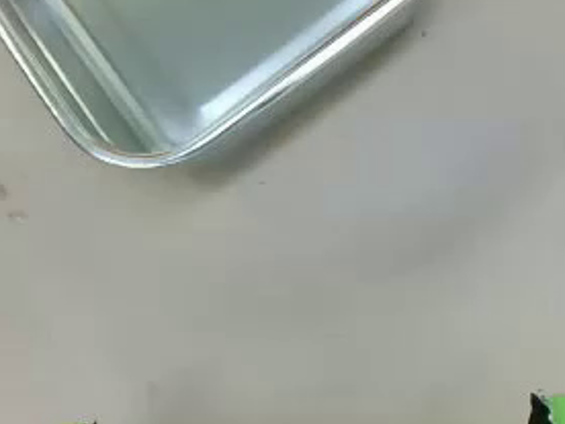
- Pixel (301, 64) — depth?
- 199 millimeters.
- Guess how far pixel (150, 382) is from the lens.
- 243 millimeters.
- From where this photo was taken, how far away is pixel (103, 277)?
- 249 millimeters.
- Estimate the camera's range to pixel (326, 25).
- 245 millimeters.
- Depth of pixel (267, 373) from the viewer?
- 237 millimeters.
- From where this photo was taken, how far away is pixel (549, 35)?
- 235 millimeters.
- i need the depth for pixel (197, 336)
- 242 millimeters.
